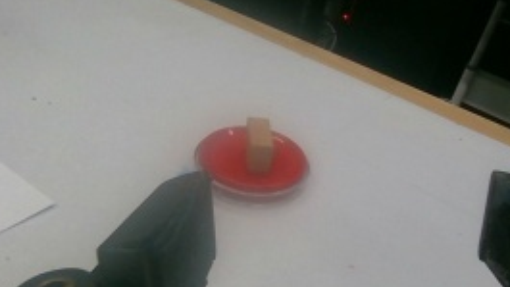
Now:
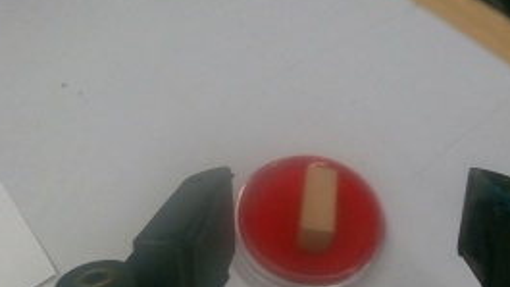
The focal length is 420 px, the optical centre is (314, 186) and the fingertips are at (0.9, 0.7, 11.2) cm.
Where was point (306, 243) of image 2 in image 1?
[254, 162]
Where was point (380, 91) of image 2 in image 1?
[289, 98]
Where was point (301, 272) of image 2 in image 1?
[252, 187]
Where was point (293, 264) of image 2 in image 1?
[246, 181]
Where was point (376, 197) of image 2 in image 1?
[300, 149]
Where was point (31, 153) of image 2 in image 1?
[14, 137]
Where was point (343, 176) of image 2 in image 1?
[273, 135]
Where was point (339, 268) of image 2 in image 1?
[280, 182]
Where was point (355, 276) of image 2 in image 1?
[291, 189]
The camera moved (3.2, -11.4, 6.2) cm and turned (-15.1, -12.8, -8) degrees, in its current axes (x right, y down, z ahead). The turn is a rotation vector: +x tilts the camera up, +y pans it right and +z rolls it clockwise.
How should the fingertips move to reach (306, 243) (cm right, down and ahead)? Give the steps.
In image 1: (254, 162)
Lens distortion: small
Corrected for the turn = (254, 162) rotated by (15.1, 12.8, 8) degrees = (360, 45)
Disparity in y = 45 - 243 = -198 px
Pixels from centre = 45 - 186 = -141 px
Depth = (focal length · move down - pixels from centre · move ahead) / disparity = (420 · (-11.4) - (-141) · 6.2) / (-198) = (-4788 - (-874.2)) / (-198) = -3913.8 / (-198) = 19.8 cm
Right of the camera = (x - centre x) · depth / focal length = (306 - 314) · 19.8 / 420 = -0.4 cm
Down from the camera = (y - centre y) · depth / focal length = (243 - 186) · 19.8 / 420 = 2.7 cm
From the fingertips = (right, down, depth) - fingertips = (-0.4, 2.7, 19.8) - (0.9, 0.7, 11.2) = (-1.3, 2.0, 8.6) cm
Is that point where the fingertips would close? no
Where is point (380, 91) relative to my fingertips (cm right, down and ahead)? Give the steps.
In image 1: (289, 98)
Lens distortion: small
Corrected for the turn = (289, 98) rotated by (15.1, 12.8, 8) degrees = (408, -26)
Disparity in y = -26 - 91 = -117 px
Pixels from centre = -26 - 186 = -212 px
Depth = (focal length · move down - pixels from centre · move ahead) / disparity = (420 · (-11.4) - (-212) · 6.2) / (-117) = (-4788 - (-1314.4)) / (-117) = -3473.6 / (-117) = 29.7 cm
Right of the camera = (x - centre x) · depth / focal length = (380 - 314) · 29.7 / 420 = 4.7 cm
Down from the camera = (y - centre y) · depth / focal length = (91 - 186) · 29.7 / 420 = -6.7 cm
From the fingertips = (right, down, depth) - fingertips = (4.7, -6.7, 29.7) - (0.9, 0.7, 11.2) = (3.8, -7.4, 18.5) cm
Is that point where the fingertips would close? no
